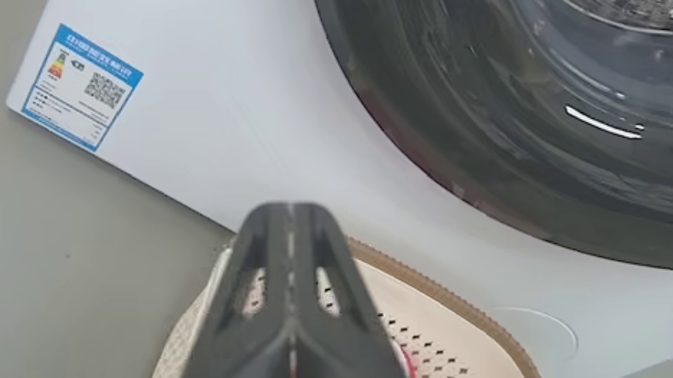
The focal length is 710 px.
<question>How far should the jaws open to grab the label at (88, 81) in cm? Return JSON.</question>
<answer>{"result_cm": 7.2}</answer>
